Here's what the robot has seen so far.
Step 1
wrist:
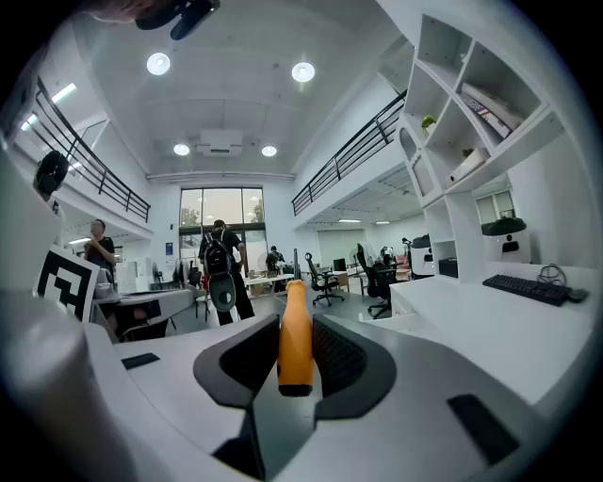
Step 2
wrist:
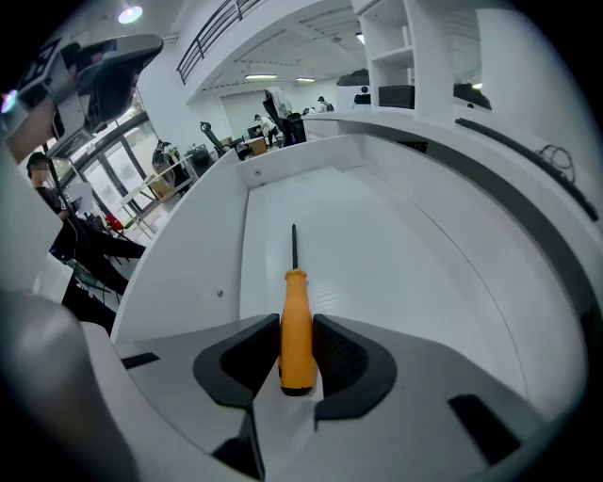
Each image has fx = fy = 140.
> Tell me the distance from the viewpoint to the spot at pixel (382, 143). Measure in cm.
20
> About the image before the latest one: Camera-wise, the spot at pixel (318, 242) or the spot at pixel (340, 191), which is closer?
spot at pixel (340, 191)
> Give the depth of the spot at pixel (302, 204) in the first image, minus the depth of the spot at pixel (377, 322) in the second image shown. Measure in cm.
554
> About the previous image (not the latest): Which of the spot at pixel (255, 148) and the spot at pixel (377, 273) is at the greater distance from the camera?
spot at pixel (255, 148)
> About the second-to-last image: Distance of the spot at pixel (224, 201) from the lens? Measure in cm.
541
